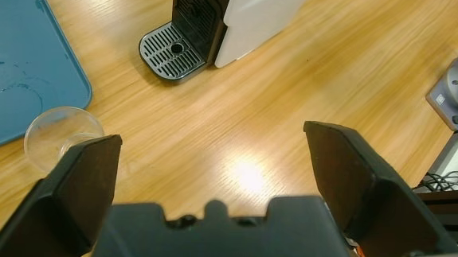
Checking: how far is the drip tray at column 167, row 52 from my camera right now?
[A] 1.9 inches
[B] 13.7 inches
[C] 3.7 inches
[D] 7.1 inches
B
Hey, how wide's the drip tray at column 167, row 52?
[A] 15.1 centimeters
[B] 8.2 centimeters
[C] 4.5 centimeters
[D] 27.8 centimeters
B
